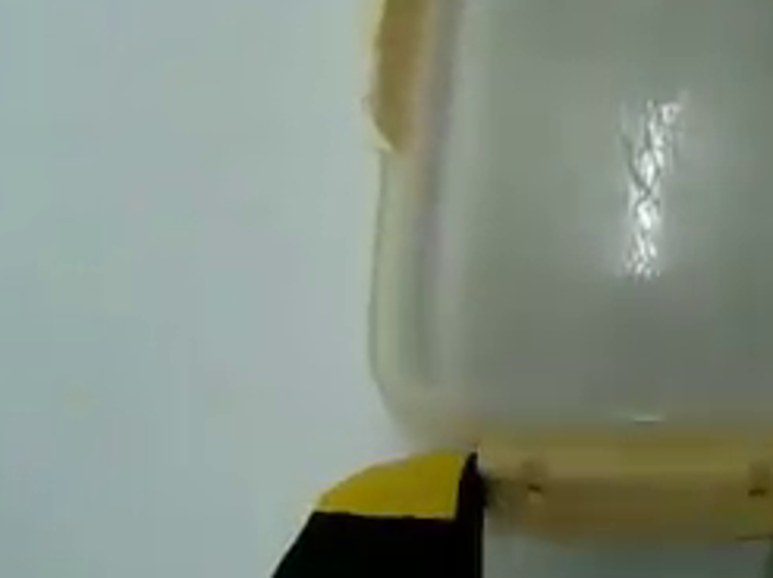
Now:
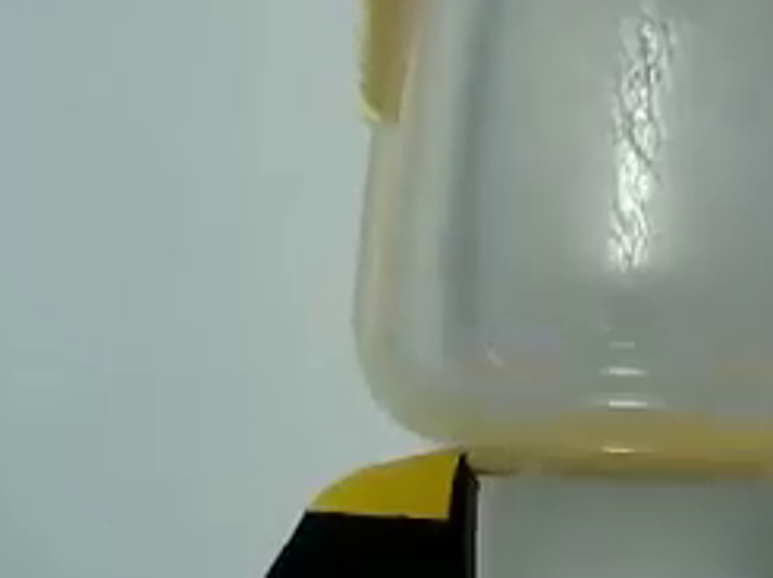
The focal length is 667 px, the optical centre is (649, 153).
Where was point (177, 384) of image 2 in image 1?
out of view
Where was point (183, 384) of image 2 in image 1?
out of view
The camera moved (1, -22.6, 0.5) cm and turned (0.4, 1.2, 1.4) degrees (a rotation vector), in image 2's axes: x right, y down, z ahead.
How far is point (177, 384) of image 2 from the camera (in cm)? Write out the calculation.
Same point in image 1: out of view, so can't triangulate
Estimated depth ≈ 16.9 cm
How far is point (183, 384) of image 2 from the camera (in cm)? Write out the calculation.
Same point in image 1: out of view, so can't triangulate
Estimated depth ≈ 16.9 cm
